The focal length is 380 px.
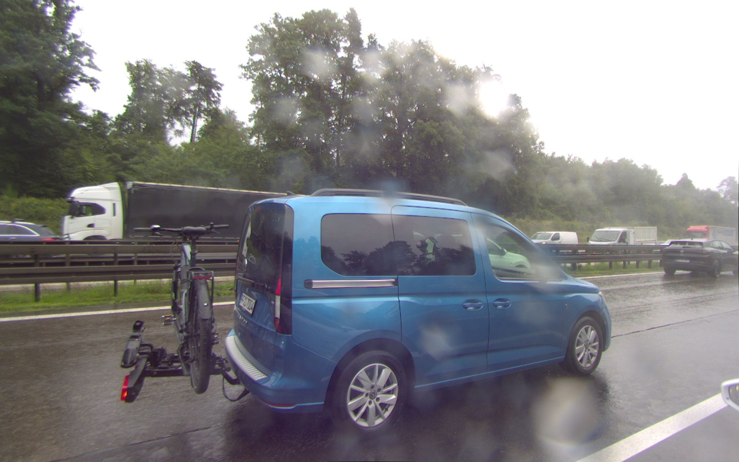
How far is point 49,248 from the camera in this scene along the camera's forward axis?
25.1 ft

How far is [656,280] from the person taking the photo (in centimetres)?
1690

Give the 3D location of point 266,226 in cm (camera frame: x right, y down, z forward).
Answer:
(-71, -4, 255)

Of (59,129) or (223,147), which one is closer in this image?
(59,129)

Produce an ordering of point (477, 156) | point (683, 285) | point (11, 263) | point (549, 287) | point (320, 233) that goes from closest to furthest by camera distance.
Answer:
point (320, 233), point (549, 287), point (11, 263), point (683, 285), point (477, 156)

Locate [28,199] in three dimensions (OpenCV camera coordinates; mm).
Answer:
(-25847, -2472, 28484)

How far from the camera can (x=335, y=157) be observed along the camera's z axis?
5152 centimetres

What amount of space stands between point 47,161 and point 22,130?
3.94 meters

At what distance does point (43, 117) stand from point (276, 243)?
3932 centimetres

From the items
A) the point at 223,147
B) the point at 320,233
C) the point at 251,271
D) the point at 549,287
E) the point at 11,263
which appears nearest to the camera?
the point at 251,271

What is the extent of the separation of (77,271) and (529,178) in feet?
228

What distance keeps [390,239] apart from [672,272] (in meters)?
18.7

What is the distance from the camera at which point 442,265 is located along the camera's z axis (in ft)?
10.4

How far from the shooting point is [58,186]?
1480 inches

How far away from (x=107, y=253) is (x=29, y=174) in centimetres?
3757

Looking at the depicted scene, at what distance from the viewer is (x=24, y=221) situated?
2700cm

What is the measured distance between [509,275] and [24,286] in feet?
32.3

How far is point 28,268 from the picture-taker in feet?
24.1

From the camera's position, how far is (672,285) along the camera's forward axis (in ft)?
53.3

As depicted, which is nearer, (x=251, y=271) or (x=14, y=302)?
(x=251, y=271)

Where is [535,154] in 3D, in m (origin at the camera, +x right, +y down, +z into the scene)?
(30.06, -13.95, 69.93)

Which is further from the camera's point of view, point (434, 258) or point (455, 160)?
point (455, 160)

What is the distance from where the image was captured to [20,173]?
33940 mm
